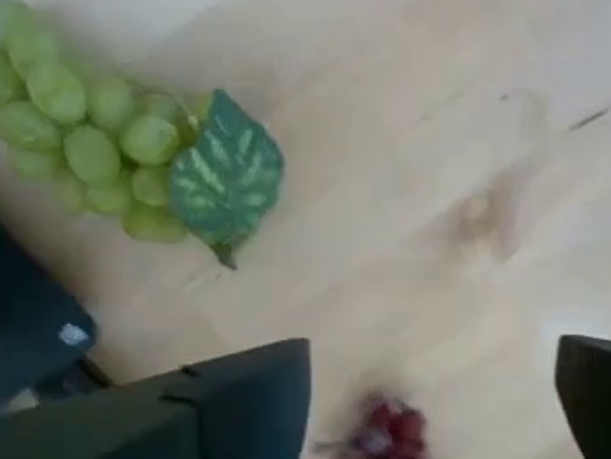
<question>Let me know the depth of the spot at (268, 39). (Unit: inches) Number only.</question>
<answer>10.3</answer>
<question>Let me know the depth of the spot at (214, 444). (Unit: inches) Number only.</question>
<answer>2.7</answer>
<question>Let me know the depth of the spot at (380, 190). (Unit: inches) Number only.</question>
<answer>11.3</answer>
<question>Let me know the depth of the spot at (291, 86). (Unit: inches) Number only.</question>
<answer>10.5</answer>
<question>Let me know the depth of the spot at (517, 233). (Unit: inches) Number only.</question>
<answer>12.1</answer>
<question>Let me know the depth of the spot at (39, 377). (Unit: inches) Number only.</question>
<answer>10.3</answer>
